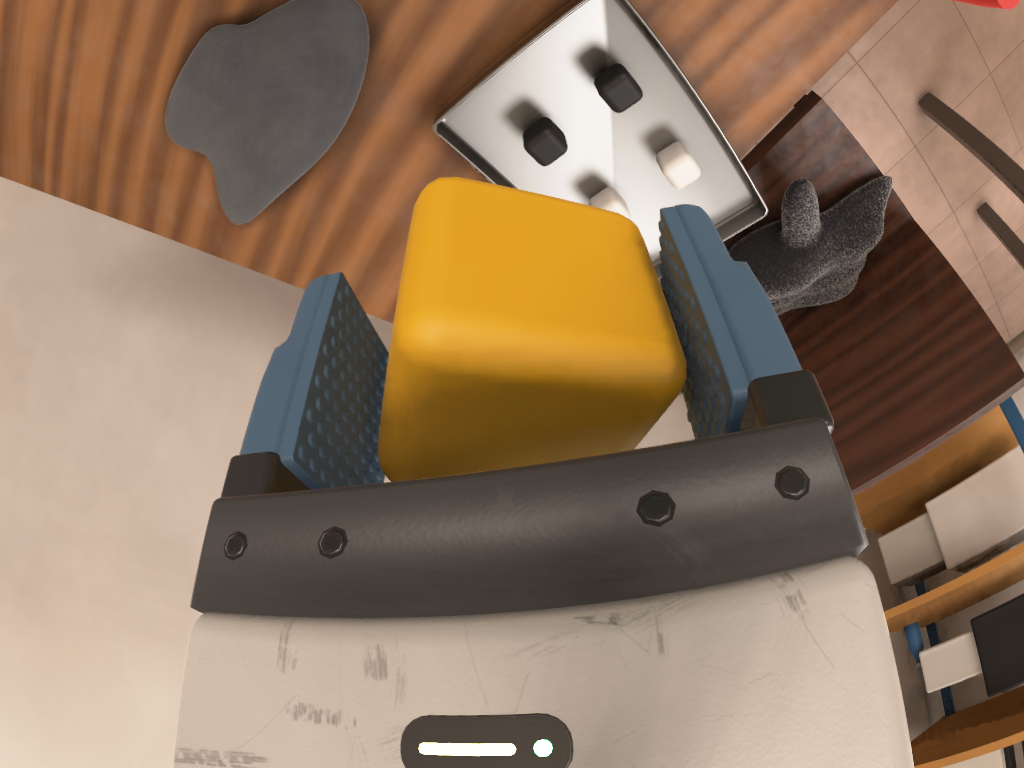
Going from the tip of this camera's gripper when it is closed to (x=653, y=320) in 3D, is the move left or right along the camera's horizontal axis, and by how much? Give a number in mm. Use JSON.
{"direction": "right", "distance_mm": 26}

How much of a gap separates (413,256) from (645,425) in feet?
0.176

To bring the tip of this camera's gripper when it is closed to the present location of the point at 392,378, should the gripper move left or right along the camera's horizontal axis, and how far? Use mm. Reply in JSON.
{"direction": "left", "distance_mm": 21}

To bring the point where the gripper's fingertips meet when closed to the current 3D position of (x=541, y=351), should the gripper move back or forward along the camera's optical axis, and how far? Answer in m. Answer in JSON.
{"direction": "back", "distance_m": 0.044}

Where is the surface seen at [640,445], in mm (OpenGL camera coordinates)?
(385, -184, -1554)

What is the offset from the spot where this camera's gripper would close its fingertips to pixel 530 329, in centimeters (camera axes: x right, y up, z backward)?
(0.3, -1.3, 4.4)

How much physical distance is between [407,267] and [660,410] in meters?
0.053

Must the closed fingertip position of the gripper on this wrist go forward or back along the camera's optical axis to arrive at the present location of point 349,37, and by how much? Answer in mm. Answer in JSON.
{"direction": "forward", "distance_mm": 250}

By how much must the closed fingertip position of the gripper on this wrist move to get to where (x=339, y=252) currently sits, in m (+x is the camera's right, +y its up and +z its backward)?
(-0.209, 0.138, -0.478)

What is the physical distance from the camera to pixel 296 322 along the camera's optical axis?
0.366 feet

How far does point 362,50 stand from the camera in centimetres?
39.4

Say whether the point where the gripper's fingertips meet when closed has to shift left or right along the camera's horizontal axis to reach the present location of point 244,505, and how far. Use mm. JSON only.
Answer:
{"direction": "left", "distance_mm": 42}

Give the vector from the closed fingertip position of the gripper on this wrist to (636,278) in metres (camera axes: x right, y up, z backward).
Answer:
(0.025, -0.001, 0.027)

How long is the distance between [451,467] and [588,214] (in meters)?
0.062

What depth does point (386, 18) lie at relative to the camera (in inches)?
15.57

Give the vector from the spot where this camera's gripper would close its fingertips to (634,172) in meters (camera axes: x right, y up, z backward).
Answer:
(0.132, 0.206, -0.402)

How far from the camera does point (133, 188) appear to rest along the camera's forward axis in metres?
0.499

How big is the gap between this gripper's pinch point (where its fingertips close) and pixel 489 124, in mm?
429

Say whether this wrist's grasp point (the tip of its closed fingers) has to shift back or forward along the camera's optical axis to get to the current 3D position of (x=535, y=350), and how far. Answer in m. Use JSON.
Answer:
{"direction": "back", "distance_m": 0.044}

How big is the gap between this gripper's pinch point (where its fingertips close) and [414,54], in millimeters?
423
